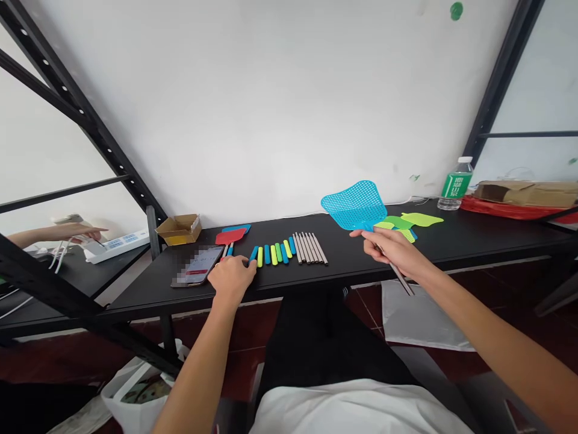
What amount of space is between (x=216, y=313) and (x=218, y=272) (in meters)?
0.102

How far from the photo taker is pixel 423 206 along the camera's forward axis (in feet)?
2.374

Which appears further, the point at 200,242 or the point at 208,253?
the point at 200,242

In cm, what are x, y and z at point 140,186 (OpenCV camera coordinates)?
(-48.6, -13.1, 65.8)

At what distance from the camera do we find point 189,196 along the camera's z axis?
2.305ft

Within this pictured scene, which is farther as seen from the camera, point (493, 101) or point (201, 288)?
point (493, 101)

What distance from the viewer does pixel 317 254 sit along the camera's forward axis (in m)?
0.493

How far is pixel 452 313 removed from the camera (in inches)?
10.05

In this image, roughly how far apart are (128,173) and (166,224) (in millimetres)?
234

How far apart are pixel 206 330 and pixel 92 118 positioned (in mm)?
716

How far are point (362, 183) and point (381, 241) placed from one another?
0.434ft

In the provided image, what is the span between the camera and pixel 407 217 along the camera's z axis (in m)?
0.623

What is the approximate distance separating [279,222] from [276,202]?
0.102m

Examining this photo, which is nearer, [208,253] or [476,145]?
[208,253]

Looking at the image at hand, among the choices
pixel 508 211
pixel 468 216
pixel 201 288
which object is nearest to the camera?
pixel 201 288

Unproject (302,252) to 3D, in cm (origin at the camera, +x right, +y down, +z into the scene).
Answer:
(3.8, 12.5, 50.9)

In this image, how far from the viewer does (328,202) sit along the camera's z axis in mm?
359

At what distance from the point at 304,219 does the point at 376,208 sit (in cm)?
41.7

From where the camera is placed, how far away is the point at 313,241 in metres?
0.557

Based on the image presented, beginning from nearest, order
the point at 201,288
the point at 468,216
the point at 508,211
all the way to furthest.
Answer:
the point at 201,288 → the point at 508,211 → the point at 468,216

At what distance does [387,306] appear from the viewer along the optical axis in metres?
0.991

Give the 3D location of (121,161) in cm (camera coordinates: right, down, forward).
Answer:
(-49.9, -21.9, 60.3)

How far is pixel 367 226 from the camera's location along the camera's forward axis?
0.330 metres
